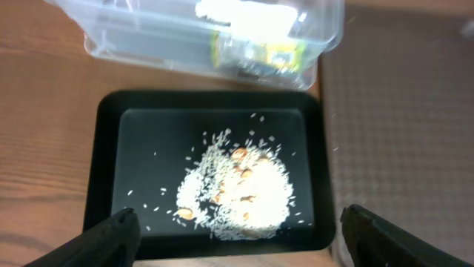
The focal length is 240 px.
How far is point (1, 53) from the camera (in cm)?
33.0
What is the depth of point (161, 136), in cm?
31.4
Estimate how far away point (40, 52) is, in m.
0.335
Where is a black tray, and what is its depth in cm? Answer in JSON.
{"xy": [152, 122], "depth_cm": 31.8}
